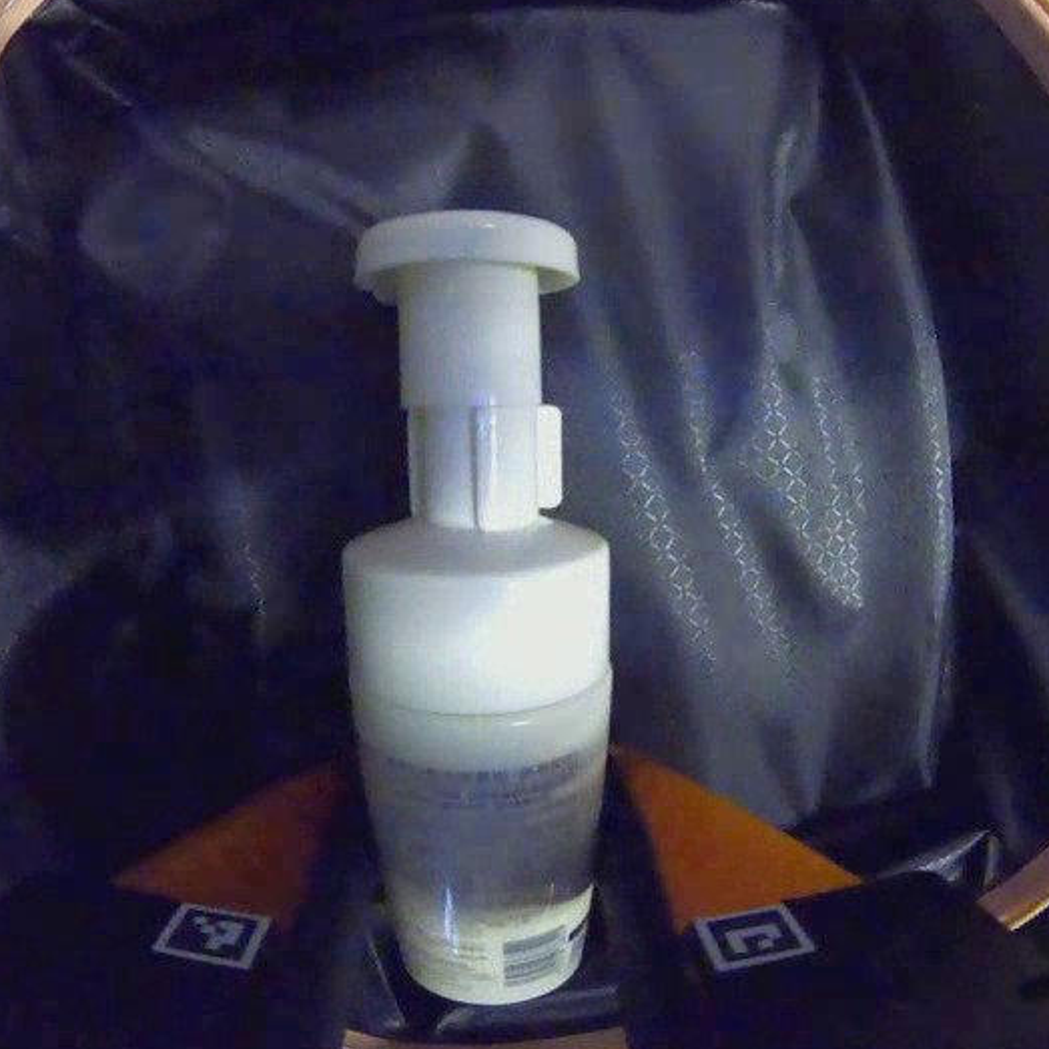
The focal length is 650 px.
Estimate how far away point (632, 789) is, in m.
0.108
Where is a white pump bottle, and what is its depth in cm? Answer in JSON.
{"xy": [476, 590], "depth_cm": 8.6}
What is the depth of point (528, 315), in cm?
9.4
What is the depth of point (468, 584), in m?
0.086
